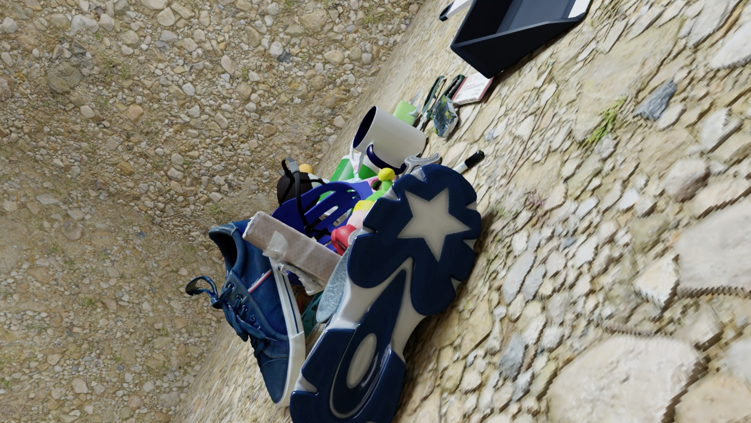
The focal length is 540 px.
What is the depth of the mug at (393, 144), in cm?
88.6
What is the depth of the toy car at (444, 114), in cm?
80.2
